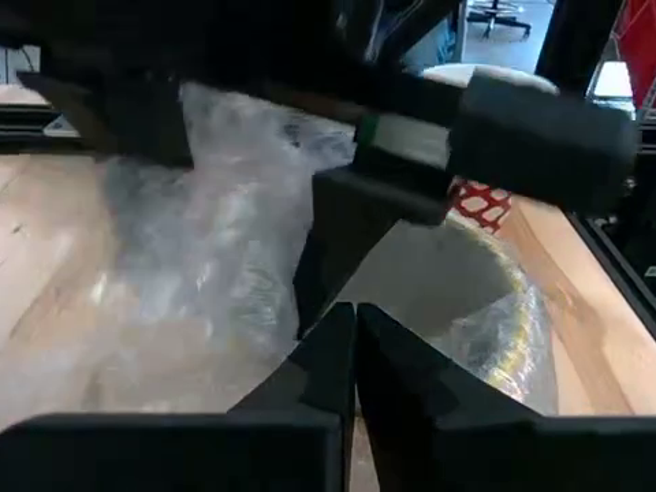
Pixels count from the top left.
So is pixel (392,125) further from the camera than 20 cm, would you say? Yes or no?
no
